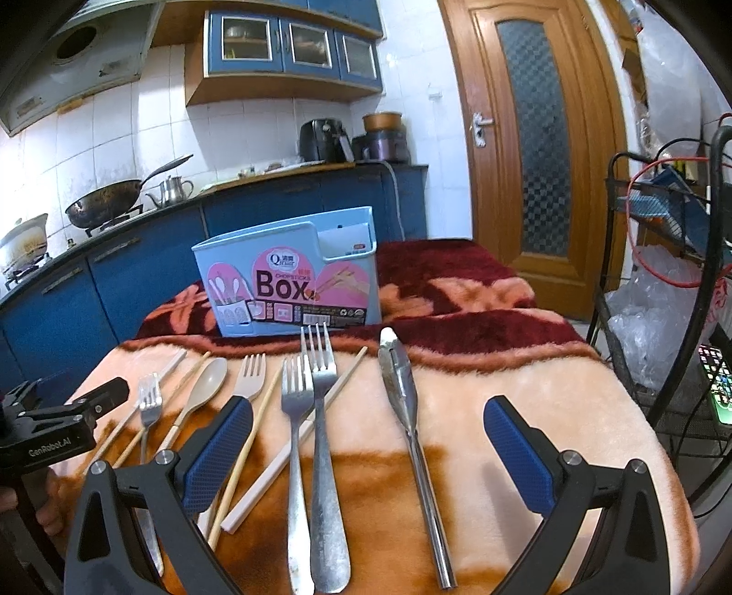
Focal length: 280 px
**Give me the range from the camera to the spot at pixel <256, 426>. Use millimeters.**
168 millimetres

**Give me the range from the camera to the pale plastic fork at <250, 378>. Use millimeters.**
214 millimetres

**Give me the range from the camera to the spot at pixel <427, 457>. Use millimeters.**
136 millimetres

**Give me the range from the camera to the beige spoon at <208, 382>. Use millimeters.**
210 millimetres

